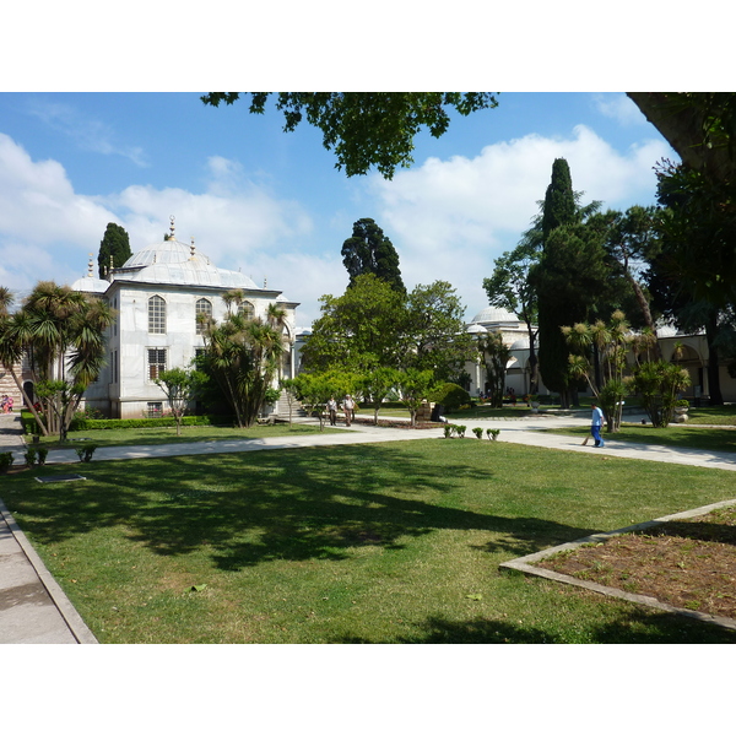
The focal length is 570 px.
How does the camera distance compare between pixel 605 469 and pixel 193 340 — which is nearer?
pixel 605 469

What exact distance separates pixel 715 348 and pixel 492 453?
78.6 feet

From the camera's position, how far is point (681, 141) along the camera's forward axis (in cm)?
468

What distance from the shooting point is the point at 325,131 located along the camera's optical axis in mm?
10133

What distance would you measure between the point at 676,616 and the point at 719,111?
3.70 m

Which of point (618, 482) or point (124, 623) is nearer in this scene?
point (124, 623)

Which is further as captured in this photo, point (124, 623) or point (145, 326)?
point (145, 326)

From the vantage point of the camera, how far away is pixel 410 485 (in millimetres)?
10500

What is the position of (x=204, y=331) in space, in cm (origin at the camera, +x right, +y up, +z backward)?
(-782, 173, -2723)

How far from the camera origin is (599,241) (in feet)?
104

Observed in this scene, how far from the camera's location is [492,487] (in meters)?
10.0

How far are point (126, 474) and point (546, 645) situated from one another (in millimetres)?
10671

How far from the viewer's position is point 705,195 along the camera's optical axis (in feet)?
13.0

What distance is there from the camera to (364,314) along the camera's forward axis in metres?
37.7

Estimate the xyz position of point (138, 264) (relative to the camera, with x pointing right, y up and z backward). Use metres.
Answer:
(-15.65, 7.05, -38.78)

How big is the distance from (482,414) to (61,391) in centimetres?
2046

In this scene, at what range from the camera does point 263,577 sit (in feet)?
17.7

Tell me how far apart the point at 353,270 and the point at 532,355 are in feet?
64.7

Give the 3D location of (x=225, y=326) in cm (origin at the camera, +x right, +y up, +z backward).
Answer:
(-673, 193, -2684)

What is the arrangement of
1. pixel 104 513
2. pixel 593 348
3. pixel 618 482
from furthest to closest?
1. pixel 593 348
2. pixel 618 482
3. pixel 104 513

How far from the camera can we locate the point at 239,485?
1068cm

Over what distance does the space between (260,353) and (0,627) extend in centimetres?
2283

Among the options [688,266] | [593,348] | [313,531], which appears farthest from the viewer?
[593,348]
